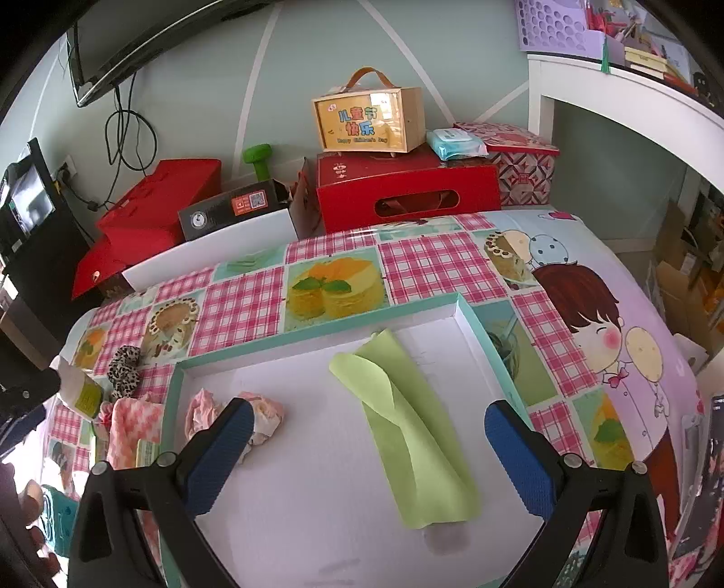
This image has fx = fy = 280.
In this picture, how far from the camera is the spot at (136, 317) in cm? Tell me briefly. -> Estimated at 34.4 centimetres.
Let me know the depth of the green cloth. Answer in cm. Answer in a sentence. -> That's 16.9 centimetres.
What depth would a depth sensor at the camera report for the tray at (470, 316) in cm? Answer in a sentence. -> The depth is 22.5 centimetres.
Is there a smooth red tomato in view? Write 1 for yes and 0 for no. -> 0
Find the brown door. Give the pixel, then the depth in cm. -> This image doesn't seem to have a brown door in it.
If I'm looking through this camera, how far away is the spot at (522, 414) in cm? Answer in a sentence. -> Its depth is about 16.3 centimetres.
